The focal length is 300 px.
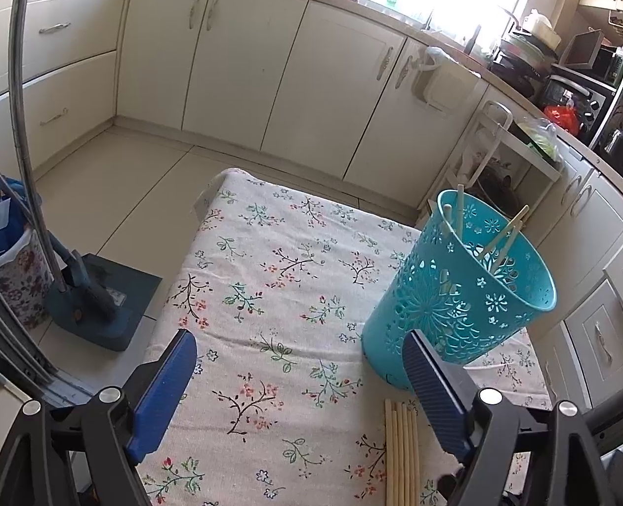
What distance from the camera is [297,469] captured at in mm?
188

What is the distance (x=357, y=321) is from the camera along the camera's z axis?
1.039ft

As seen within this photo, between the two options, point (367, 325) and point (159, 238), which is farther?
point (159, 238)

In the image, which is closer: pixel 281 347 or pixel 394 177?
pixel 281 347

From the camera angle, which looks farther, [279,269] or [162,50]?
[162,50]

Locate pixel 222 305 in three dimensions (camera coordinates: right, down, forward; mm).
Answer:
(-82, 48, 269)

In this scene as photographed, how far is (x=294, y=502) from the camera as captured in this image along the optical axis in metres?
0.167

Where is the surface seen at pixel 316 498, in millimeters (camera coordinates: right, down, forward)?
(6, 185, 174)

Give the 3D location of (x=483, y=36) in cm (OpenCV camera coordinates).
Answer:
(96.1, -118.4, 114.9)

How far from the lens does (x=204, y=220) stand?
0.341m

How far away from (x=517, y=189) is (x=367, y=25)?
935 millimetres

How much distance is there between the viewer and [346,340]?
0.293 meters

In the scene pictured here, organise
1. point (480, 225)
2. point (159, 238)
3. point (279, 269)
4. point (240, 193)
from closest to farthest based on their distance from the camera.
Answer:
point (480, 225)
point (279, 269)
point (240, 193)
point (159, 238)

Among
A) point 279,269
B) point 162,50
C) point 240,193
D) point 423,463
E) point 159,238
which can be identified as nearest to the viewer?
point 423,463

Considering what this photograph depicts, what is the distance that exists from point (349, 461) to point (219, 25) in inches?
50.31

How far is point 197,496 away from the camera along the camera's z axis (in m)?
0.146

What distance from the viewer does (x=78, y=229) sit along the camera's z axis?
751 mm

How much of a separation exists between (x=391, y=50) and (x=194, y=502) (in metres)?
1.232

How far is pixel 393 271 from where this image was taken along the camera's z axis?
0.396 meters

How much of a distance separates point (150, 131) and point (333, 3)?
3.185 ft

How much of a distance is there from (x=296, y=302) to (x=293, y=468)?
16.3cm

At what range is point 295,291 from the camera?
31.5 cm

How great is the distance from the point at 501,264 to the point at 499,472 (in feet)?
0.877
